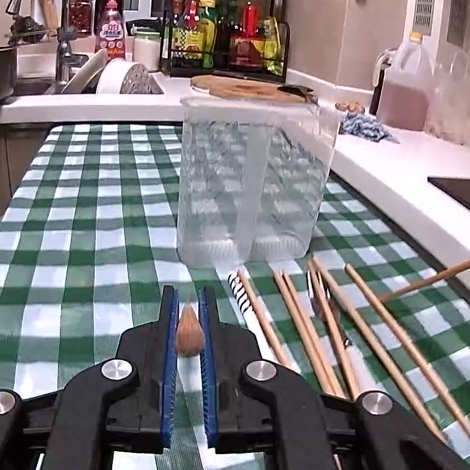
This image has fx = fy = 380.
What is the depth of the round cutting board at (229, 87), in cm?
97.7
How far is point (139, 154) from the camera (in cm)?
63.1
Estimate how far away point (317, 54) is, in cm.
100.7
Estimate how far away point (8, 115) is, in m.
0.700
